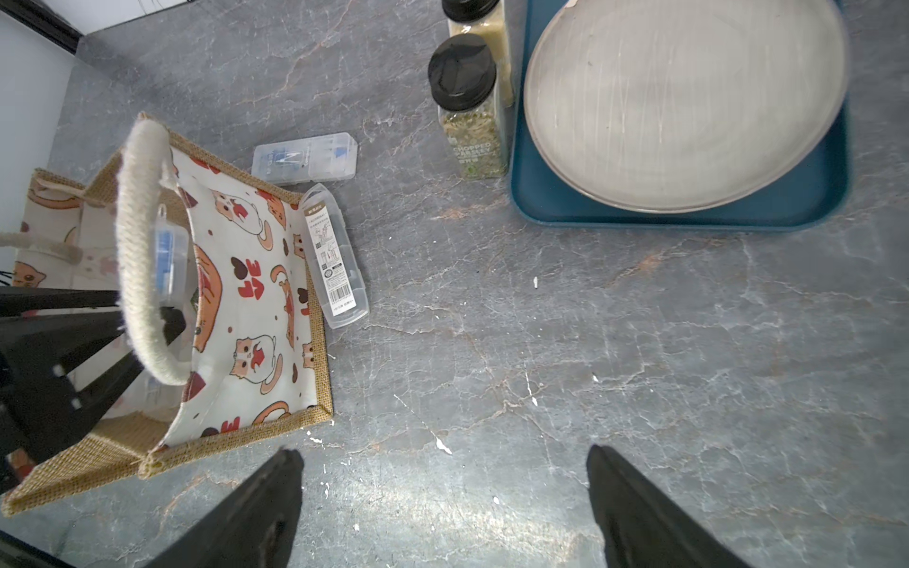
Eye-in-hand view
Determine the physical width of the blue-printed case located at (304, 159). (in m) Roughly 0.046 meters
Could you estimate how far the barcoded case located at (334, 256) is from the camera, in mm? Roughly 311 millimeters
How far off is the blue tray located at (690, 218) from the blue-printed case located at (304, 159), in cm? Roughly 35.6 centimeters
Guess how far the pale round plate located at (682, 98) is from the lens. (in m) Roughly 0.245 meters
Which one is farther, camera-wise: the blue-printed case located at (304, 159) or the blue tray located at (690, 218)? The blue-printed case
